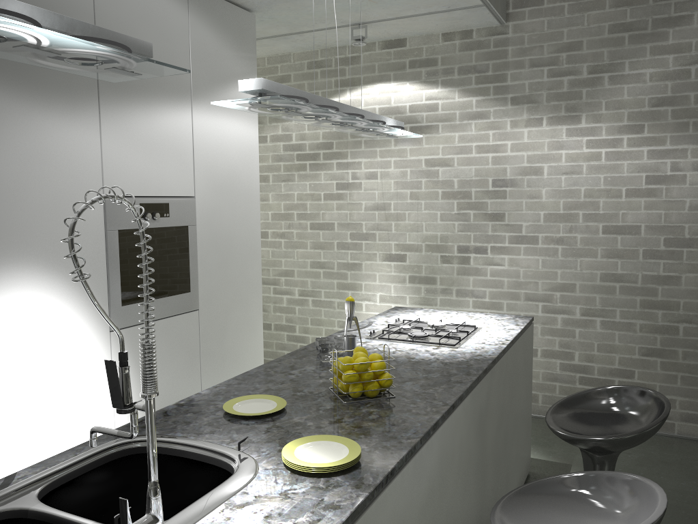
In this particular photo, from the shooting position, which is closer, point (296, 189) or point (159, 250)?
point (159, 250)

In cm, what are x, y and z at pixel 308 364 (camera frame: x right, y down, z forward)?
(-18, 45, 263)

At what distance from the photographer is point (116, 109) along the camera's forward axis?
3.13 metres

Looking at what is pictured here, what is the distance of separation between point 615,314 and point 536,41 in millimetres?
2080

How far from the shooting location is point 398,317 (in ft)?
11.4

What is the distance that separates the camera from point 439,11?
13.8ft

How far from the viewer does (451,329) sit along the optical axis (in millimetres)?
3290

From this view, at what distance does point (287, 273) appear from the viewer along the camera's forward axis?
5.59 metres

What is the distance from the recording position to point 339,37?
16.1 ft

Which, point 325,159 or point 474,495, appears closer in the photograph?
point 474,495

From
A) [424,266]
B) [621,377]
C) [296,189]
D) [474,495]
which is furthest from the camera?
[296,189]

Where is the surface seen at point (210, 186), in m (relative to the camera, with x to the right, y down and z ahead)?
(-0.88, -0.48, 3.84)

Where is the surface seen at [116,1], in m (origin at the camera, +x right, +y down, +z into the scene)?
(-1.19, -1.34, 3.11)

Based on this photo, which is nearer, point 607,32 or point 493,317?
point 493,317

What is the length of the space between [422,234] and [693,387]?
2239mm

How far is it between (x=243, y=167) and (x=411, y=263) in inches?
66.0

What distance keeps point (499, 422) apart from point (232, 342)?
6.43ft

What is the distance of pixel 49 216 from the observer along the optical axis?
2.80m

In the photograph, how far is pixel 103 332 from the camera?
10.2 feet

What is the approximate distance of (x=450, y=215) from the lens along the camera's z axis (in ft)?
16.0

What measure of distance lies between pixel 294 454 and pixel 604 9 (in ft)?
13.0

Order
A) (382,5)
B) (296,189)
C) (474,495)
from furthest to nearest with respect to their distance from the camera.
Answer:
1. (296,189)
2. (382,5)
3. (474,495)

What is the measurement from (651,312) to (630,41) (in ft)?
6.22
